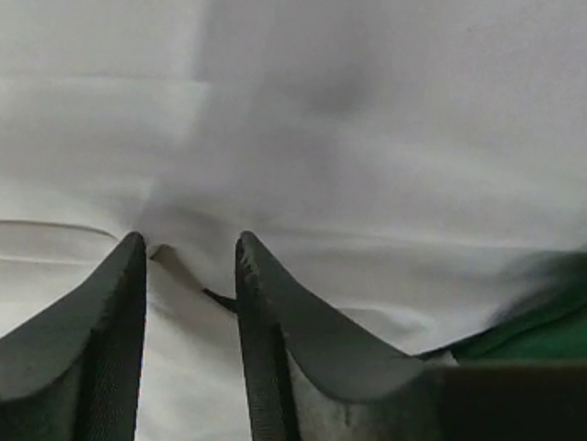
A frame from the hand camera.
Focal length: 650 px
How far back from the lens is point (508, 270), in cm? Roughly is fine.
18 cm.
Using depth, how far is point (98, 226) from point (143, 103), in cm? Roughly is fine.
4 cm.
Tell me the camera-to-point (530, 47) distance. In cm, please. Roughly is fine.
13 cm.
